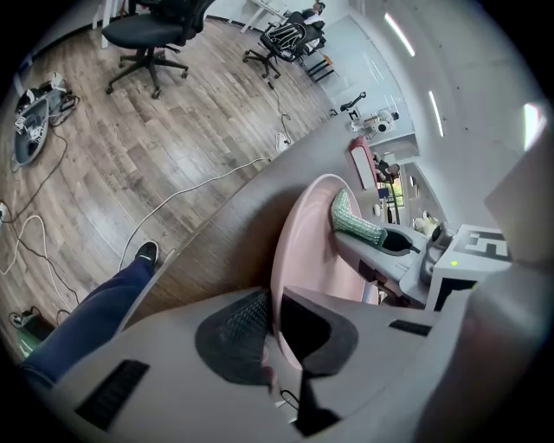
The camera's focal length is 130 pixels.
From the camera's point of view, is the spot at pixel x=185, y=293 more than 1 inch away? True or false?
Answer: true
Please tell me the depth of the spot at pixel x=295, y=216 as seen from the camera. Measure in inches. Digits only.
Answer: 4.3
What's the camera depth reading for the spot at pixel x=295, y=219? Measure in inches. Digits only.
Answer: 4.3
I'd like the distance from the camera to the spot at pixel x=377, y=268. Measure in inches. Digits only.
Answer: 4.0
